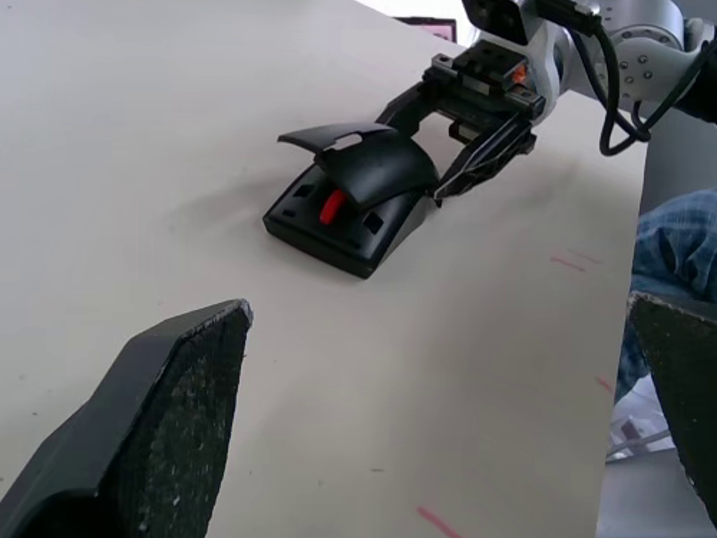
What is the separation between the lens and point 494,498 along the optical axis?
171 millimetres

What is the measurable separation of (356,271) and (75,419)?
186 millimetres

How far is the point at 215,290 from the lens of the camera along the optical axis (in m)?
0.216

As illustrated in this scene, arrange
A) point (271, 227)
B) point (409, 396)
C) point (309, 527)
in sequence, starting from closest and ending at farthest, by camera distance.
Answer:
point (309, 527)
point (409, 396)
point (271, 227)

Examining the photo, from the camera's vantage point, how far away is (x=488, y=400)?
205 millimetres

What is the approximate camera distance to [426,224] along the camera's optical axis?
30.6 cm

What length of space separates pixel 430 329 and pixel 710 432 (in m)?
0.156

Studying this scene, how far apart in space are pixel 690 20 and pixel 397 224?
255mm

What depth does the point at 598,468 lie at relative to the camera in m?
0.192

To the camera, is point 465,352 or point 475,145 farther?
point 475,145

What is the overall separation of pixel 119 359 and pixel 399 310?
17.0cm

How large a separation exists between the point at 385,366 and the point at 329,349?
0.021 meters

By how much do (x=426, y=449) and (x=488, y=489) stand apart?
0.88 inches

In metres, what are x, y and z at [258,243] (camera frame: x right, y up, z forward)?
(-0.043, 0.011, 0.250)

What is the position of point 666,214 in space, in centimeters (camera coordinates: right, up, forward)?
(44.4, 7.8, 79.1)

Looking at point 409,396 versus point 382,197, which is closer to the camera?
point 409,396

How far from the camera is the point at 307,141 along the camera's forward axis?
0.832ft

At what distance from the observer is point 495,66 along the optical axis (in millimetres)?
317

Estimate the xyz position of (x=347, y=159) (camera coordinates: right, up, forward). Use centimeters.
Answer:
(-0.5, 4.9, 25.5)

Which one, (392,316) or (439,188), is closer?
(392,316)

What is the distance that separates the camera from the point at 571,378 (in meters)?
0.230

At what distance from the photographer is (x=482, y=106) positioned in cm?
33.3

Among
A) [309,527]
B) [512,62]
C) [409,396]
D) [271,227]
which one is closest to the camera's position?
[309,527]
